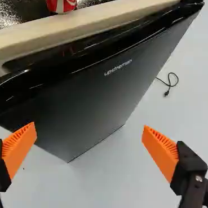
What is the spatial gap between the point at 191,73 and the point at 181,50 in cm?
31.5

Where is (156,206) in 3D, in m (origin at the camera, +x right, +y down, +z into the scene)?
(0.300, 0.581, 0.819)

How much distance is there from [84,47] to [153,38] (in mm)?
163

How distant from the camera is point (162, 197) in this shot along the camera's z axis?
2.771 ft

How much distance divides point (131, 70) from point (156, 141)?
24.7 cm

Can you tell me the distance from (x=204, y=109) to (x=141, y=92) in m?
0.874

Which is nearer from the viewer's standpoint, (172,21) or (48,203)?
(172,21)

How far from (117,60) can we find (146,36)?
0.078 meters

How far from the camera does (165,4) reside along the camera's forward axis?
294 mm

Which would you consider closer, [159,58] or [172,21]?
[172,21]

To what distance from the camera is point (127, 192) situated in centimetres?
82.9

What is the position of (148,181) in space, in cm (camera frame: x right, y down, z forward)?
(27.0, 47.2, 87.4)

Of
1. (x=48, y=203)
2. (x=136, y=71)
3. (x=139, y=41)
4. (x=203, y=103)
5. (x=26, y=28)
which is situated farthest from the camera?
(x=203, y=103)

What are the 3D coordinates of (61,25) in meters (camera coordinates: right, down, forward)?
(-0.076, -0.141, 0.231)

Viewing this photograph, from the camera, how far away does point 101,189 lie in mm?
815

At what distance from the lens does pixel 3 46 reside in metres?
0.199

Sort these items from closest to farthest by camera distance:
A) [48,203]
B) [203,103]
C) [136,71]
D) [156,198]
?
1. [136,71]
2. [48,203]
3. [156,198]
4. [203,103]

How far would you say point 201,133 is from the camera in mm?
1061

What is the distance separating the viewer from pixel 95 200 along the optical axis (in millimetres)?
784

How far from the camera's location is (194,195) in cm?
10.2

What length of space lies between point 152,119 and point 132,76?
0.757m

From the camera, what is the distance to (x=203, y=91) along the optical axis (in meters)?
1.249
